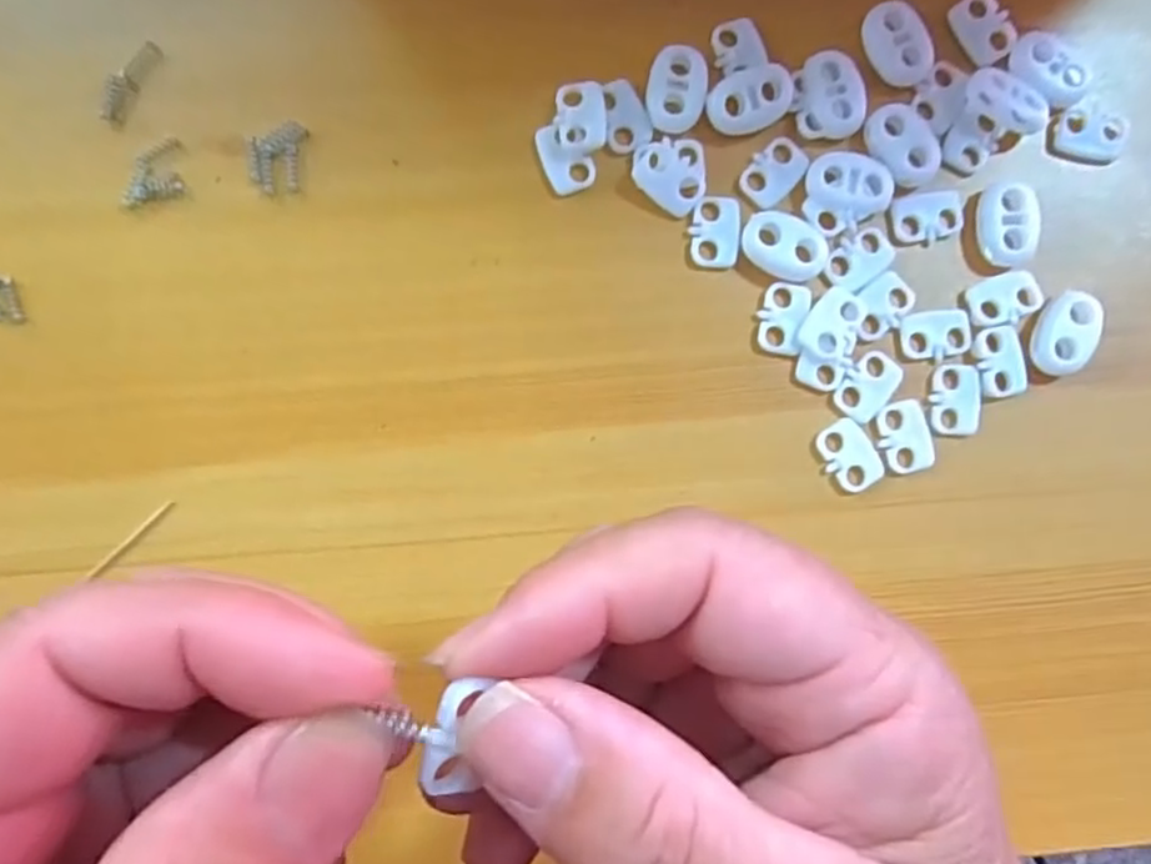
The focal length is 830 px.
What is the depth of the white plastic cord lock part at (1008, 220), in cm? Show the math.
Opposite edges: (1008, 182), (1008, 268)
Actual span ≈ 2.2 cm
Apparent span = 268 - 182 = 86 px
Depth = focal length * actual span / apparent span = 830 * 2.2 / 86 = 21.2 cm
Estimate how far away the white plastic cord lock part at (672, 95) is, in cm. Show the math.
Opposite edges: (676, 45), (676, 134)
Actual span ≈ 2.3 cm
Apparent span = 134 - 45 = 89 px
Depth = focal length * actual span / apparent span = 830 * 2.3 / 89 = 21.4 cm
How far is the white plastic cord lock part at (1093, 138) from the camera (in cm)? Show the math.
Opposite edges: (1048, 136), (1127, 135)
Actual span ≈ 2.1 cm
Apparent span = sqrt((1127 - 1048)^2 + (136 - 135)^2) = 79 px
Depth = focal length * actual span / apparent span = 830 * 2.1 / 79 = 22.1 cm
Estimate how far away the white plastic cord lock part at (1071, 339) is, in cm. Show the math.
Opposite edges: (1066, 291), (1066, 376)
Actual span ≈ 2.2 cm
Apparent span = 376 - 291 = 85 px
Depth = focal length * actual span / apparent span = 830 * 2.2 / 85 = 21.5 cm
